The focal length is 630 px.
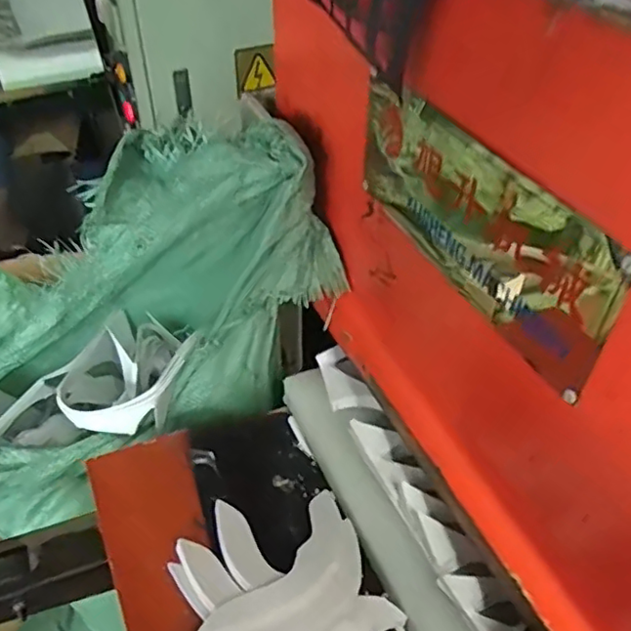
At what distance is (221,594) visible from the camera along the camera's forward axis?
1.672ft

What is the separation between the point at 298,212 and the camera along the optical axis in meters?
0.604

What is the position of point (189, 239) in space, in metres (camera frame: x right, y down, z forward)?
(-0.131, -0.077, 0.664)

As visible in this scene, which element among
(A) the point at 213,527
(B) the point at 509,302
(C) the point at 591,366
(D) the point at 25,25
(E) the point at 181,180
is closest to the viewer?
(C) the point at 591,366

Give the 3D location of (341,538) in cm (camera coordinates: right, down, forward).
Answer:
(2.3, 19.7, 54.1)

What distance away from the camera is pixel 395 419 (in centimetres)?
57.3

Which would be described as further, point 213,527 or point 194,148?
point 194,148

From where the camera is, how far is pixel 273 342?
0.692 m

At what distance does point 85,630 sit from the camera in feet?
3.973

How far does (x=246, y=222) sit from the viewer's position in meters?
0.663

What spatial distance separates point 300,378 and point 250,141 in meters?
0.247

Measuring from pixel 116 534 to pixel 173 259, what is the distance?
29.5 cm

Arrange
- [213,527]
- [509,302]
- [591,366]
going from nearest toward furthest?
[591,366], [509,302], [213,527]

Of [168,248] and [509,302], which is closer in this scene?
[509,302]

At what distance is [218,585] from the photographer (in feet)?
1.685

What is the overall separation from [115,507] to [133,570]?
6.7cm

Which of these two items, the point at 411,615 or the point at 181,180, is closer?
the point at 411,615

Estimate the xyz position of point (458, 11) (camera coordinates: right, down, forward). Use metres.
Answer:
(0.080, -0.169, 0.383)

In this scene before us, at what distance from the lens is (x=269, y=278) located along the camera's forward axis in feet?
2.082

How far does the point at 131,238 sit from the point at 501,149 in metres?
0.401

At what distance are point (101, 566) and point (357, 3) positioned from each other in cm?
51.4

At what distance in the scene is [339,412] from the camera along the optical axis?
0.646 metres

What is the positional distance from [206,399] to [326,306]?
0.178m
